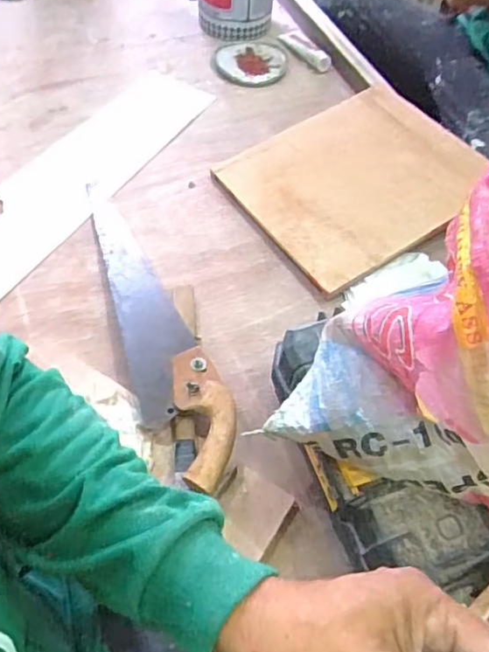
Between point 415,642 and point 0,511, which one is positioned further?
point 0,511

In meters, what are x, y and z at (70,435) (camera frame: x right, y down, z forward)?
(-0.107, 0.068, 0.345)

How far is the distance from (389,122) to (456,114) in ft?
0.601

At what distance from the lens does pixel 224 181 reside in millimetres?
932

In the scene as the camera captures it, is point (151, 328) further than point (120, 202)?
No

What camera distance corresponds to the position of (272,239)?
2.828 ft

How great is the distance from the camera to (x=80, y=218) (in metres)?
0.888

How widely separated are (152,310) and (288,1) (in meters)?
0.911

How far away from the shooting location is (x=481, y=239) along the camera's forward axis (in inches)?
14.92

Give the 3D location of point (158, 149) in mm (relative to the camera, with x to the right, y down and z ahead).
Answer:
(-154, -318, 994)

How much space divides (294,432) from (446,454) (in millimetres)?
140

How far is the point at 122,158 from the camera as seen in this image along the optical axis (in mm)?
955

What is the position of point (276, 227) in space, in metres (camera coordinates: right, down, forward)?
(0.051, -0.154, 0.868)

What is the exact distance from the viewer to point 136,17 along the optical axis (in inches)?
49.27

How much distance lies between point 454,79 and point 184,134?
0.557 metres

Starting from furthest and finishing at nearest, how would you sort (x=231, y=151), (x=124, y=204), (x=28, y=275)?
1. (x=231, y=151)
2. (x=124, y=204)
3. (x=28, y=275)

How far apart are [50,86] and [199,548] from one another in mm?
1055

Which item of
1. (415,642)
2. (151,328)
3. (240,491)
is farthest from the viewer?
(151,328)

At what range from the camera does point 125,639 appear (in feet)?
1.385

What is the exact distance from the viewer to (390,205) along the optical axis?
2.894 ft

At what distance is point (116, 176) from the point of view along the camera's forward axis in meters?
0.933

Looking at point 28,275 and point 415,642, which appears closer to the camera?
point 415,642

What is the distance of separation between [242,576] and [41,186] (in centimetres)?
78.6
